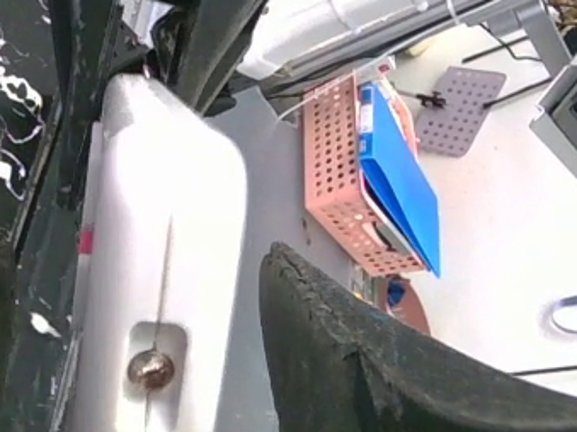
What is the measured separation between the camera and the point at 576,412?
70mm

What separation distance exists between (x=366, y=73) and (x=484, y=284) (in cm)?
185.2

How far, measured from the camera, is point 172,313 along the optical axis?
0.271 feet

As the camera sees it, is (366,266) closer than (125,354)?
No

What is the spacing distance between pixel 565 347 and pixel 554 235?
39.1cm

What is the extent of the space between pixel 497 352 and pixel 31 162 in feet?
7.623

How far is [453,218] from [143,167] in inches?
114.07

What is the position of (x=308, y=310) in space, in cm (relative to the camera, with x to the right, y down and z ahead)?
(0.2, 1.3, 10.9)

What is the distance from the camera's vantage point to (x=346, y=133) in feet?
3.144

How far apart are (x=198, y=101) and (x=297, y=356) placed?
3.71 inches

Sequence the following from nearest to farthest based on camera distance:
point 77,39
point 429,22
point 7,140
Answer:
point 77,39 → point 7,140 → point 429,22

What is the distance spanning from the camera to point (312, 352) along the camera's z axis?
0.342ft

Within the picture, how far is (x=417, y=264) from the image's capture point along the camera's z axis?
1.017 metres

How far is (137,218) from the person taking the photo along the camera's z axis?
0.080 m

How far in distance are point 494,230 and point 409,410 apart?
2848mm

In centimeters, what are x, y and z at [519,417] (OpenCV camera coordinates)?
(1.9, 1.7, 6.8)

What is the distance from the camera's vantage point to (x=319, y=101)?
1018mm

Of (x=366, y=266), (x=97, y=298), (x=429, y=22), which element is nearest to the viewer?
(x=97, y=298)

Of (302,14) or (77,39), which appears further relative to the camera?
(302,14)

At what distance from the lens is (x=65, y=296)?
0.537 meters

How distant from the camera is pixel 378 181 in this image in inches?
36.93

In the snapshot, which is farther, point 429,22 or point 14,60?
point 429,22

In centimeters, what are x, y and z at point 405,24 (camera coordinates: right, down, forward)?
(12.6, -21.2, 83.5)
